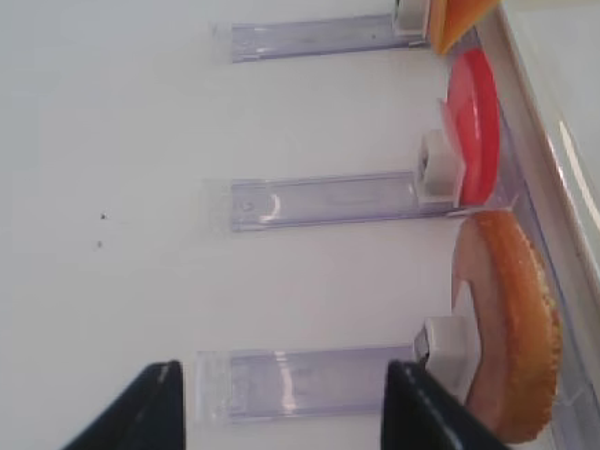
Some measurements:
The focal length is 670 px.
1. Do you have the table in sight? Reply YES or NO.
YES
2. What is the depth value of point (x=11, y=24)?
53.7 centimeters
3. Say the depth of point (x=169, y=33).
51.9 centimeters
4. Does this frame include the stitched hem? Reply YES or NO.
NO
